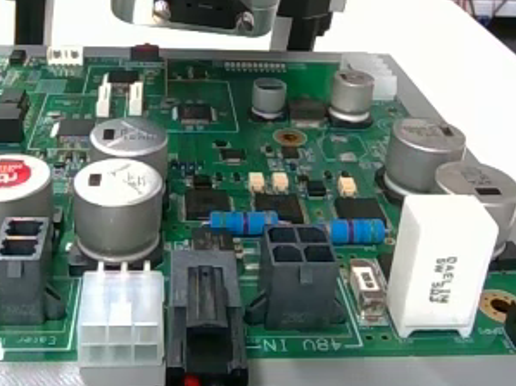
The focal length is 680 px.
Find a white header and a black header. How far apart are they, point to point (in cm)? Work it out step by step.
White header: pixel (123, 314), depth ≈ 11.1 cm
Black header: pixel (301, 276), depth ≈ 11.7 cm
Difference across the image ≈ 3.0 cm
Depth difference = 11.7 - 11.1 = 0.6 cm
Total distance = sqrt(difference across the image^2 + depth difference^2) = sqrt(3.0^2 + 0.6^2) = 3.1 cm
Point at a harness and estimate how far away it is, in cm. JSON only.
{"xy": [204, 354], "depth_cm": 10.6}
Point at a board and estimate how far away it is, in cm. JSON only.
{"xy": [242, 159], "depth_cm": 17.5}
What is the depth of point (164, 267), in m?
0.136
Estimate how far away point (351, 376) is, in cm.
11.3
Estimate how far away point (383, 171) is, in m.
0.168
